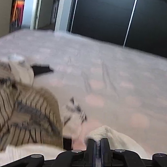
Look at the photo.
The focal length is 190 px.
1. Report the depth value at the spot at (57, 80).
784 mm
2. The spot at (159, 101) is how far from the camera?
784 mm
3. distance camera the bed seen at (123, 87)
849 mm
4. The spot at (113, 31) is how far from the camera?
2374 mm
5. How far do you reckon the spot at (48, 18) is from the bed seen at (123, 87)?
3652 mm
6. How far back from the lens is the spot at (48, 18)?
4024 mm
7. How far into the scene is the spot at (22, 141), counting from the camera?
356 mm
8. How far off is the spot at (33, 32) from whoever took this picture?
1474 mm
